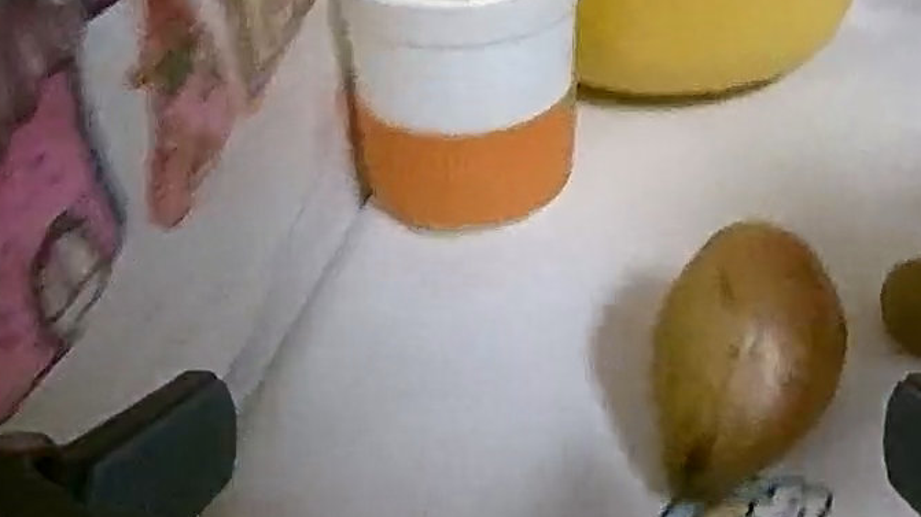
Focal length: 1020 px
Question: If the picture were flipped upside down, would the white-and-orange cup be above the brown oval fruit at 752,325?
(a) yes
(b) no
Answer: (b) no

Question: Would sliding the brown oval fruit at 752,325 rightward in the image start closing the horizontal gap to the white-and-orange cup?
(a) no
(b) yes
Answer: (a) no

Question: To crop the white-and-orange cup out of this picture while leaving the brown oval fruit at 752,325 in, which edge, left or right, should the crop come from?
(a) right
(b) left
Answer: (b) left

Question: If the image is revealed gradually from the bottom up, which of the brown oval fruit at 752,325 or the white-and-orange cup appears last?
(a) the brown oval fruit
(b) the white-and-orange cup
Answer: (b) the white-and-orange cup

